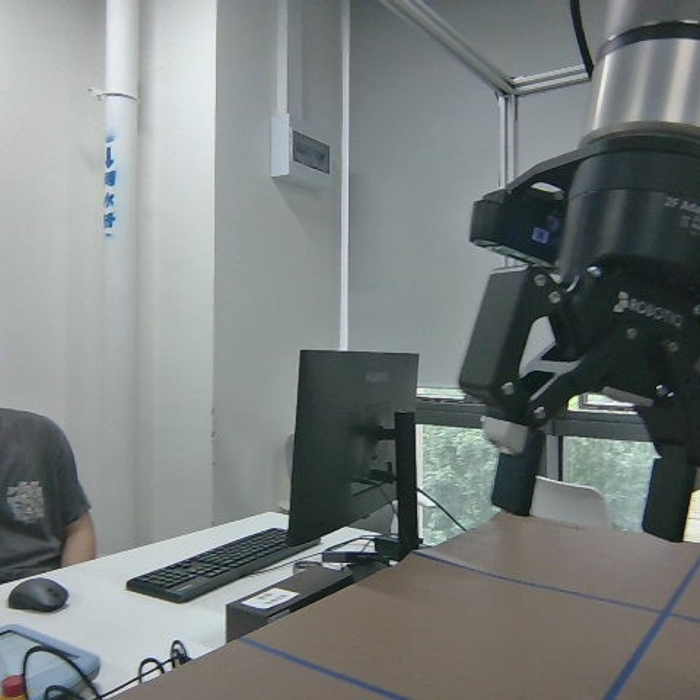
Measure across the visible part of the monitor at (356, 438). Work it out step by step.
Physical size ≈ 31.8 cm
Edges: (353, 522), (360, 351)
Size in pixels = √((360 - 353)² + (522 - 351)²) = 171 px
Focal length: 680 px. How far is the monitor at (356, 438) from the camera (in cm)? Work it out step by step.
Distance from the camera = focal length · physical size / size in pixels = 680 · 31.8 / 171 = 126.5 cm
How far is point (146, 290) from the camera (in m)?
2.637
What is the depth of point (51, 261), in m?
2.659
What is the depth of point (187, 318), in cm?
253.6
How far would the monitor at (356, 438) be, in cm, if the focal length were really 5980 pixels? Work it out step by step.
Distance from the camera = focal length · physical size / size in pixels = 5980 · 31.8 / 171 = 1112.1 cm
